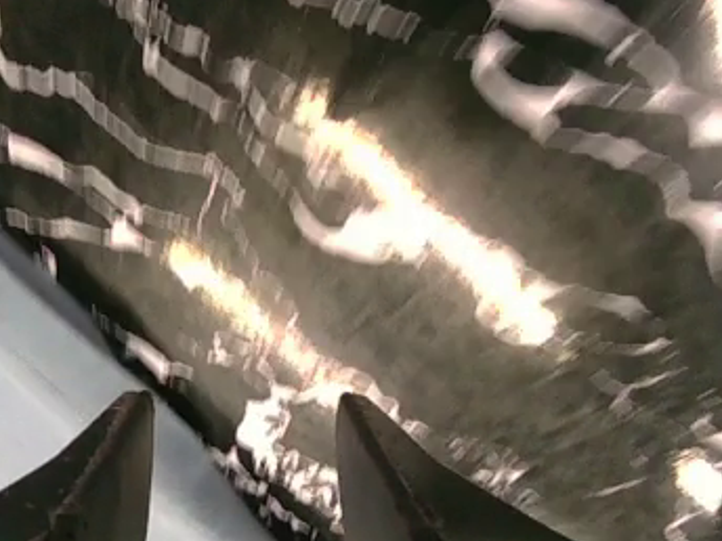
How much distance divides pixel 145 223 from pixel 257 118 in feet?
0.15

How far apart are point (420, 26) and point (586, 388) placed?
0.10 m

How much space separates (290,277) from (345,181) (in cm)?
3.3

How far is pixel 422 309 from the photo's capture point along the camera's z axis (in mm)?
206

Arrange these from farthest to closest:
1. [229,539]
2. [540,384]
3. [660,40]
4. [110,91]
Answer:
[229,539]
[540,384]
[110,91]
[660,40]

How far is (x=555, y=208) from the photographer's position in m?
0.18

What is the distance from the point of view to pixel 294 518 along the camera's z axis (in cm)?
26.4

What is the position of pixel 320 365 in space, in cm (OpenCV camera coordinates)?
(-1.1, 2.6, 22.4)

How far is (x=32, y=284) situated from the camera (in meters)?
0.23

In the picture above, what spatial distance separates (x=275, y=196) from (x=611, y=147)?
0.245ft

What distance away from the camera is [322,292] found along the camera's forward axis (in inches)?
8.30

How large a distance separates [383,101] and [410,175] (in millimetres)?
18

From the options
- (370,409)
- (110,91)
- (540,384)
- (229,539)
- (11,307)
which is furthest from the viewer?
(229,539)

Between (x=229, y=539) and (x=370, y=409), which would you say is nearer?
(x=370, y=409)

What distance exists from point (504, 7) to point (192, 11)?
6.5cm

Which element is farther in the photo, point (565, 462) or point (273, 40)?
point (565, 462)

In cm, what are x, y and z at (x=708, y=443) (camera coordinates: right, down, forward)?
(8.4, 4.2, 21.0)

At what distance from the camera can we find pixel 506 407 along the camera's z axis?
0.22 m

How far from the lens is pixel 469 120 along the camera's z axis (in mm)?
177

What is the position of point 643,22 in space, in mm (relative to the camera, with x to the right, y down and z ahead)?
(51, -45, 160)

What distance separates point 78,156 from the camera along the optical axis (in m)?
0.20

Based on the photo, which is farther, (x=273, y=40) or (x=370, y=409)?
(x=273, y=40)

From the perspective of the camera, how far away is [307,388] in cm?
23.0
